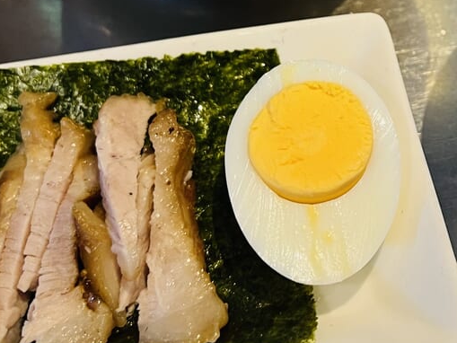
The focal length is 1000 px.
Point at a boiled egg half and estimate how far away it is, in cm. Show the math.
Location: (312, 171)
Opposite edges: (305, 61), (321, 284)
Apparent size = sqrt((321 - 305)^2 + (284 - 61)^2) = 224 px
True size ≈ 5.7 cm
Depth = focal length * true size / apparent size = 1000 * 5.7 / 224 = 25.4 cm
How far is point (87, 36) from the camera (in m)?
0.306
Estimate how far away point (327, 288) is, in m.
0.246
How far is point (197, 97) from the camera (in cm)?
27.7
